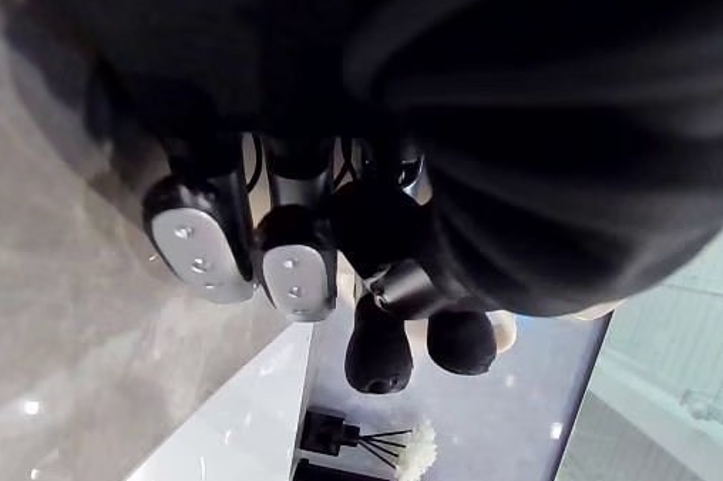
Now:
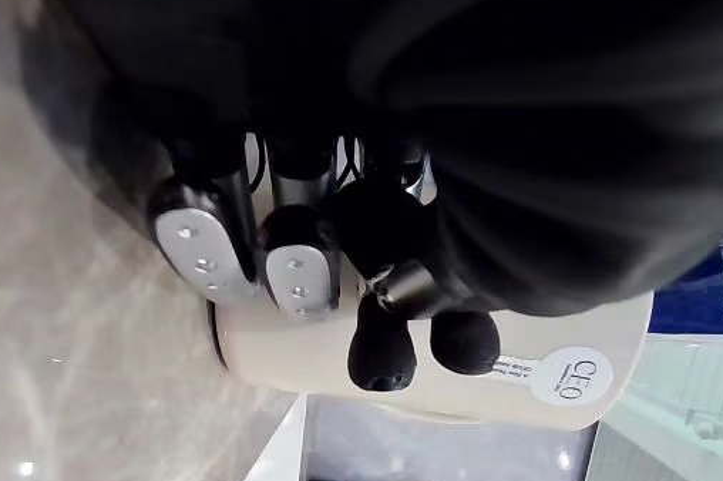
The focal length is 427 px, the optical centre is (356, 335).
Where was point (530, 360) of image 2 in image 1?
hidden
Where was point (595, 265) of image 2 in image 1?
on the gripper
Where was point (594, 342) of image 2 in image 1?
hidden
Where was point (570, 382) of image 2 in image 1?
hidden
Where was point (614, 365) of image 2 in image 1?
hidden
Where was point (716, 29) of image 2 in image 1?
on the gripper
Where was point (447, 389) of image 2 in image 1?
hidden
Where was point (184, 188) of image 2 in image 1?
on the gripper
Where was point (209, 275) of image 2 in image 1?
on the gripper
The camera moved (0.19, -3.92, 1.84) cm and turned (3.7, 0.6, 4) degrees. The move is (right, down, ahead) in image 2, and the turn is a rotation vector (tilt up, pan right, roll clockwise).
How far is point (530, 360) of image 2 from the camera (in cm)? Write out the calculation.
Match in image 1: hidden, so can't triangulate
Depth ~ 14.5 cm
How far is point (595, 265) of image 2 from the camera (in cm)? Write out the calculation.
Match in image 1: it moves with the camera, so can't triangulate
Depth ~ 5.4 cm
